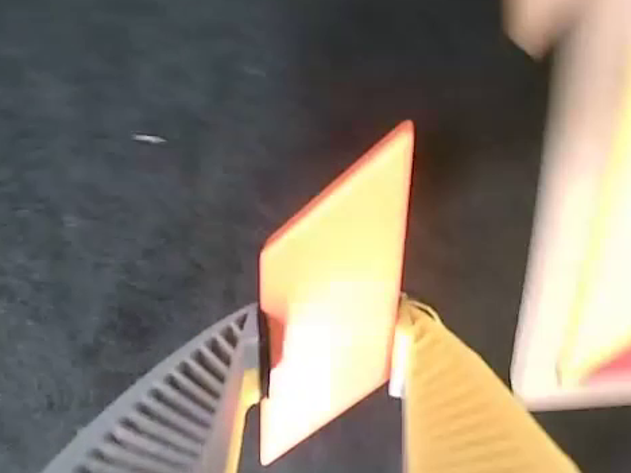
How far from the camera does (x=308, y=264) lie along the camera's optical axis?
0.12m

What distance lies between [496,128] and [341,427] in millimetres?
110

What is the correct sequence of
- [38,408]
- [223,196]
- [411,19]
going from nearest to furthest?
[411,19]
[223,196]
[38,408]

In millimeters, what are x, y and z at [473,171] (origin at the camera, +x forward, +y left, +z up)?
(135, -35, 14)

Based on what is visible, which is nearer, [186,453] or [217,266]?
[186,453]

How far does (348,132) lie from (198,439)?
68 millimetres

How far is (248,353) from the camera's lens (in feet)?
0.37

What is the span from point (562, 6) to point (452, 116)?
0.03 meters

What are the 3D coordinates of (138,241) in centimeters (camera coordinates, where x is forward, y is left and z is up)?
(14.3, 4.1, -0.1)

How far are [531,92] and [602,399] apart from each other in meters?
0.11

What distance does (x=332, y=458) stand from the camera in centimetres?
20.5

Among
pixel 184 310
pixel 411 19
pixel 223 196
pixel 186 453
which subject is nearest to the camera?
pixel 186 453

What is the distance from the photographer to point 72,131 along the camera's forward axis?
125 millimetres

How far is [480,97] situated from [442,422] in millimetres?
66

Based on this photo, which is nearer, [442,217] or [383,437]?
[442,217]

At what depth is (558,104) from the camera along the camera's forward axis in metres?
0.13

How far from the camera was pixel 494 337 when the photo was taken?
16.9 cm

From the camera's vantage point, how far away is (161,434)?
9.1 centimetres

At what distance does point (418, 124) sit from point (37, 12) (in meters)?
0.08

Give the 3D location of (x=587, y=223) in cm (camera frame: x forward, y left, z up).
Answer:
(14.6, -6.5, 0.3)

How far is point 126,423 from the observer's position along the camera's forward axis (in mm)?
93

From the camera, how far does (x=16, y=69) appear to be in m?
0.12

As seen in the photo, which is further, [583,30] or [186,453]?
[583,30]
